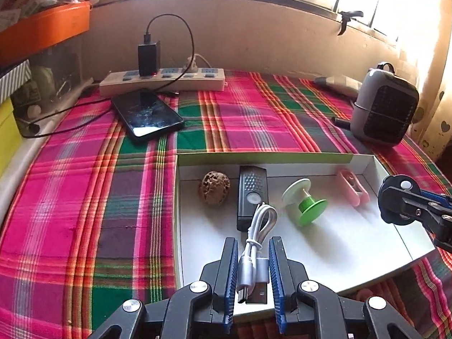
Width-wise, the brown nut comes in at 2.6 centimetres.
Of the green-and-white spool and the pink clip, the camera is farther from the pink clip.
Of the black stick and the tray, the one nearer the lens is the black stick.
